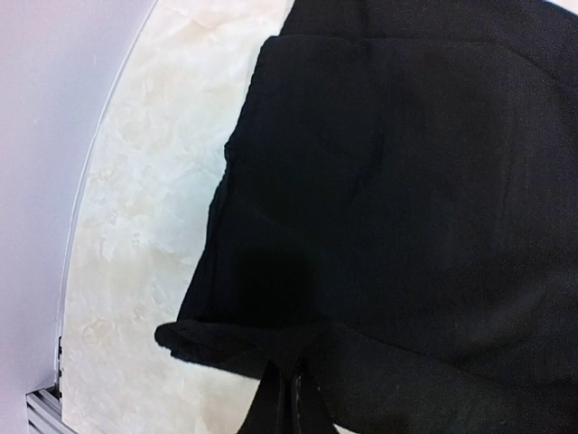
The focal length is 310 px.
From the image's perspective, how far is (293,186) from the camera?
20.2 centimetres

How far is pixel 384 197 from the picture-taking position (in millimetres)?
188

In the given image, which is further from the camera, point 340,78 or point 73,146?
point 73,146

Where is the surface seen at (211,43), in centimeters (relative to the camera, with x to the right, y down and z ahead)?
(-6.2, -14.0, 22.5)

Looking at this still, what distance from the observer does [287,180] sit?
20.4cm

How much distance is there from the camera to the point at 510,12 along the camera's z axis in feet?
0.60

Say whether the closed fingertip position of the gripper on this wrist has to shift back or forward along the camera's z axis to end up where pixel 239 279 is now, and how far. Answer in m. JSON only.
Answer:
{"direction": "forward", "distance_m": 0.104}

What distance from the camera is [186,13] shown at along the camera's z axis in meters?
0.23

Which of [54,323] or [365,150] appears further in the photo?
[54,323]

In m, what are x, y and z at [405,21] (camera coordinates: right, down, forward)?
(0.093, -0.151, 0.199)

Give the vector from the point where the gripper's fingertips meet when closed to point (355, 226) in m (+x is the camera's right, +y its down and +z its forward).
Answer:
(0.042, -0.044, 0.096)

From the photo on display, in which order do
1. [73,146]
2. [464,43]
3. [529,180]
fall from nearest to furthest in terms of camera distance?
[529,180], [464,43], [73,146]

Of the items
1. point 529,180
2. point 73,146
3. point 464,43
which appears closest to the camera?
point 529,180

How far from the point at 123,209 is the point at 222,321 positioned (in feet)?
0.39

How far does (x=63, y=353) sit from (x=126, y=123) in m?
0.22

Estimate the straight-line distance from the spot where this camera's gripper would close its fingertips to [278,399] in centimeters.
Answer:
2.5

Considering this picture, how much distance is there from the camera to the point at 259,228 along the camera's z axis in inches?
7.92

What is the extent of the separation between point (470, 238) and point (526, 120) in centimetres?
10.3

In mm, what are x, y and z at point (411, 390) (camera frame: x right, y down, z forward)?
(78, 111, 160)

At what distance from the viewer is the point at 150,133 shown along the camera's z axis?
22.3 cm

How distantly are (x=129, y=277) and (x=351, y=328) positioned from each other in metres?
0.17

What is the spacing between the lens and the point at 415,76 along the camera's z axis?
19.3 cm

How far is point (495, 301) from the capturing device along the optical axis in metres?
0.16

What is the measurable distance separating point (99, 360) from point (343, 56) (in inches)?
12.44

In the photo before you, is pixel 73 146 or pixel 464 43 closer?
pixel 464 43

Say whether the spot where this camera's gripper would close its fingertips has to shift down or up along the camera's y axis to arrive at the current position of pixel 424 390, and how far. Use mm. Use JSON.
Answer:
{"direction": "down", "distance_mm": 59}

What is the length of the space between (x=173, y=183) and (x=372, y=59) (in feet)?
0.57
